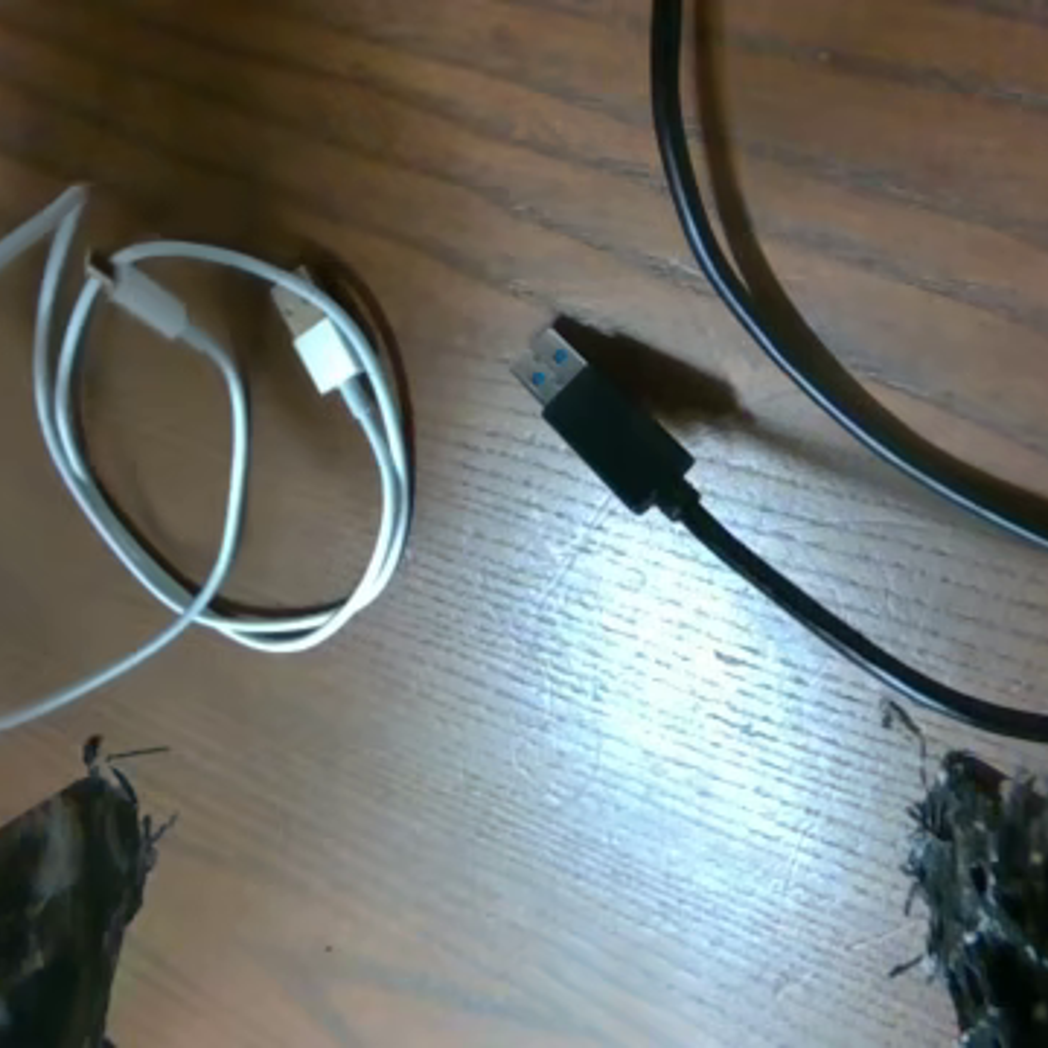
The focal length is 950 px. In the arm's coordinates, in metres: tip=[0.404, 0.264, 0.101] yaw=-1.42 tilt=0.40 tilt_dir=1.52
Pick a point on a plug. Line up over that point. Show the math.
Plug: pixel (604, 423)
Spot straight below the gripper: (695, 549)
Gap right in the picture ≈ -0.019 m
Gap up in the picture ≈ 0.021 m
Picture right, in the arm's axes = (cos(yaw), sin(yaw)) = (cos(-1.42), sin(-1.42)) = (0.150, -0.989)
Picture up, in the arm's axes = (-sin(yaw), cos(yaw)) = (0.989, 0.150)
Move = gap right × picture right + gap up × picture up = -0.019 × (0.150, -0.989) + 0.021 × (0.989, 0.150) = (0.018, 0.022) m
Goal = tip + move = (0.404, 0.264) + (0.018, 0.022) = (0.422, 0.286) m
Distance to move = √(0.018² + 0.022²) = 0.028 m
Lined up already (within 0.02 m)? 0.028 ≥ 0.02, so no
